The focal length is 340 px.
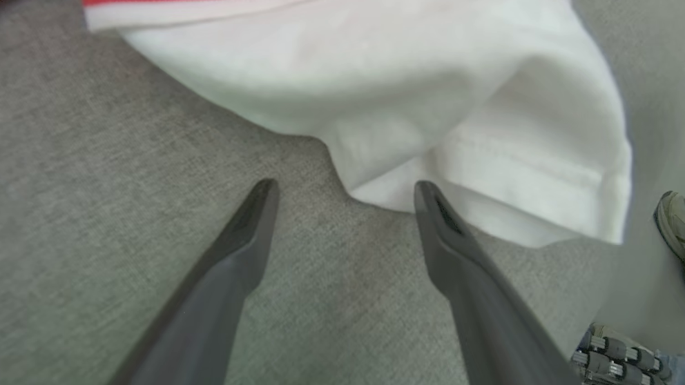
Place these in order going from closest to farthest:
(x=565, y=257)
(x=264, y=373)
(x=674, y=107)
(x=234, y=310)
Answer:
(x=234, y=310) → (x=264, y=373) → (x=565, y=257) → (x=674, y=107)

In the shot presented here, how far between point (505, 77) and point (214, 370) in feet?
0.285

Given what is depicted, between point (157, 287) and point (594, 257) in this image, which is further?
point (594, 257)

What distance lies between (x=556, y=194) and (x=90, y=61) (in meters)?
0.142

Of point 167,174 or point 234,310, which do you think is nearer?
point 234,310

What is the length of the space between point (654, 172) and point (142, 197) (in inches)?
10.20

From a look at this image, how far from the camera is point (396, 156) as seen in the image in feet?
0.320

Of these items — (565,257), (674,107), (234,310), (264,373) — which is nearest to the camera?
(234,310)

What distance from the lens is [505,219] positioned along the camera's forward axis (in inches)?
4.22

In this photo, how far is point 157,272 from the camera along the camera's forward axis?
89 millimetres

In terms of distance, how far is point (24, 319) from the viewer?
0.077 metres

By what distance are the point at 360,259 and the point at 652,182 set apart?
0.632ft

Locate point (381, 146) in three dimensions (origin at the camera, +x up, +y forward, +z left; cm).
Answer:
(1.3, 9.7, -1.1)

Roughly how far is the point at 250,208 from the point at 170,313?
33 mm

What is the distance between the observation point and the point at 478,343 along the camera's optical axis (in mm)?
67

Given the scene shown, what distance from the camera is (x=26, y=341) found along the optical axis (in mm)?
76

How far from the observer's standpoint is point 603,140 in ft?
0.287

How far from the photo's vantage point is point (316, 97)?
82 millimetres

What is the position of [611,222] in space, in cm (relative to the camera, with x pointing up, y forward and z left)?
(-0.8, 9.5, -7.5)

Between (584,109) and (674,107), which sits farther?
(674,107)

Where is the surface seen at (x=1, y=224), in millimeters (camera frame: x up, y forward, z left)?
(-8, 79, 84)

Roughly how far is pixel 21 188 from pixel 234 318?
0.065 meters

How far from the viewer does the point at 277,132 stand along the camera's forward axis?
109mm
